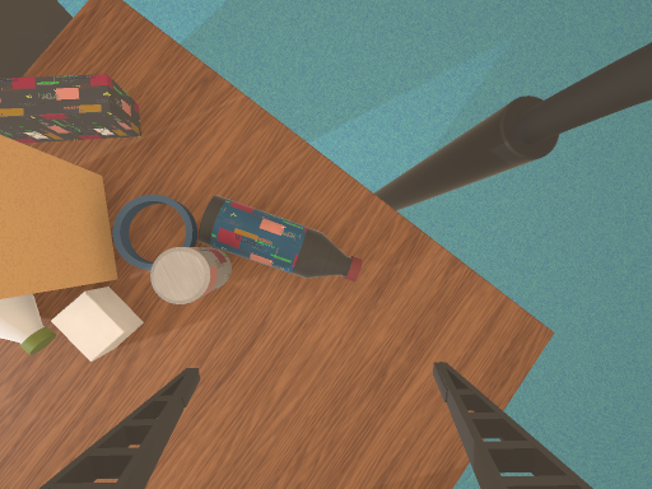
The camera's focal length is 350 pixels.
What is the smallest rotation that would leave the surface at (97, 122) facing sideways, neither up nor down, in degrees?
0 deg

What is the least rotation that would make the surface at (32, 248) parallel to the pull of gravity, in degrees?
0 deg

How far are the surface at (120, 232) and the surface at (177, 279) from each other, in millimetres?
157 mm

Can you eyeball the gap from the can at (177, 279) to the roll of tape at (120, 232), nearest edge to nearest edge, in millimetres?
5 mm

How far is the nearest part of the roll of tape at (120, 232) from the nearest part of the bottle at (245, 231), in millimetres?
12 mm

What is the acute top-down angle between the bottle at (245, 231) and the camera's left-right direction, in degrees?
19 deg

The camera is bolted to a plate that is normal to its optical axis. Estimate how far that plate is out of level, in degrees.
6 deg

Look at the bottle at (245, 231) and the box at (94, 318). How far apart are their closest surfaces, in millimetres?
123 mm

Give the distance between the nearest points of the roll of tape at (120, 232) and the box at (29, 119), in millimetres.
80 mm

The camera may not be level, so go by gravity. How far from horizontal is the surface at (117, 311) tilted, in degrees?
90 deg

